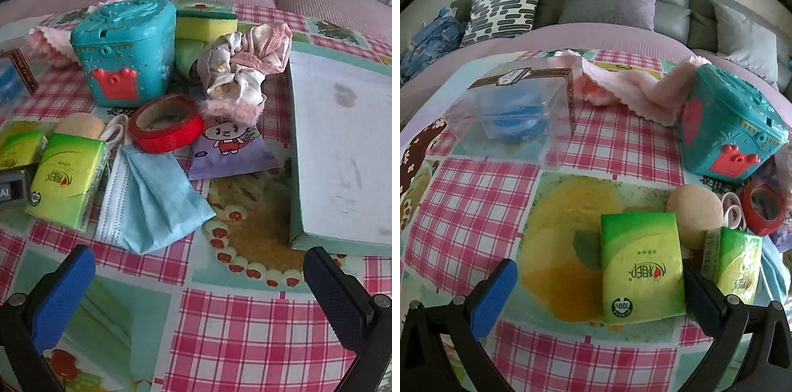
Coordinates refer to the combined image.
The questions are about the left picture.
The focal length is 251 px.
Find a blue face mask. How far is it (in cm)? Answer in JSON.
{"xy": [148, 204], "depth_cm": 15.1}
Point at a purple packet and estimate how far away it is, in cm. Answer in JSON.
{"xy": [225, 151], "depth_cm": 17.5}
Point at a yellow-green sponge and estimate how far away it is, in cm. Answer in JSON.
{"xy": [205, 23], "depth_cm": 20.9}
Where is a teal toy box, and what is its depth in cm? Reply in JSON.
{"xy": [123, 54], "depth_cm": 16.6}
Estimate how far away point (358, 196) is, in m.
0.164
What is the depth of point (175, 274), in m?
0.143
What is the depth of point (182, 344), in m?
0.117
